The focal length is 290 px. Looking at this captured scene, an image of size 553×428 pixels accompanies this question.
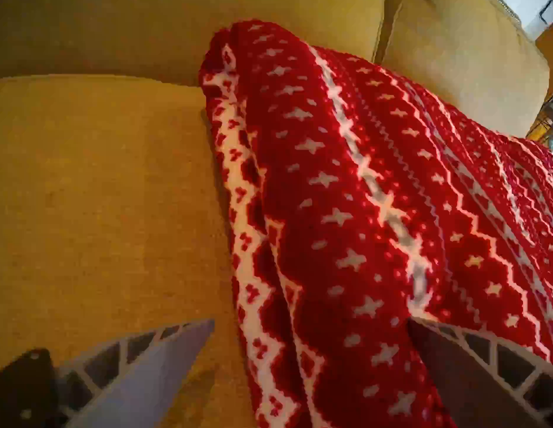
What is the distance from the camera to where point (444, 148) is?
181 millimetres

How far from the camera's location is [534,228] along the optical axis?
9.15 inches

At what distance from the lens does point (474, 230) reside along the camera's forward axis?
0.456 feet

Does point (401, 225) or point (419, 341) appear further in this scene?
point (401, 225)

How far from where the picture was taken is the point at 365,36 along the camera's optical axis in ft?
1.286

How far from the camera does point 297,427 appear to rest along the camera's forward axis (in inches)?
4.08

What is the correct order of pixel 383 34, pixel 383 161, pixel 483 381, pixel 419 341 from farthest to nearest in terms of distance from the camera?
pixel 383 34, pixel 383 161, pixel 419 341, pixel 483 381

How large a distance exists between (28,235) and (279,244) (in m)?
0.136

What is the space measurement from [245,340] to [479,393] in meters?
0.113

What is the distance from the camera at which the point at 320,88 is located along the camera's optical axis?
5.80 inches

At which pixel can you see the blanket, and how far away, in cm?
[339, 237], 9.8 cm

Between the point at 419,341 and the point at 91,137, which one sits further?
the point at 91,137

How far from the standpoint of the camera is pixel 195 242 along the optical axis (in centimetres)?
16.7

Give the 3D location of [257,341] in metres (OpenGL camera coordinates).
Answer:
(-0.009, -0.056, -0.121)

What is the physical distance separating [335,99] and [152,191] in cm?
12.1

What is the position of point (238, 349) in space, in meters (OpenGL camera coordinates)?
(-0.020, -0.069, -0.141)

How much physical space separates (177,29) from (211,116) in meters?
0.153

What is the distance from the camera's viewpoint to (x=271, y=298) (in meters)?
0.121
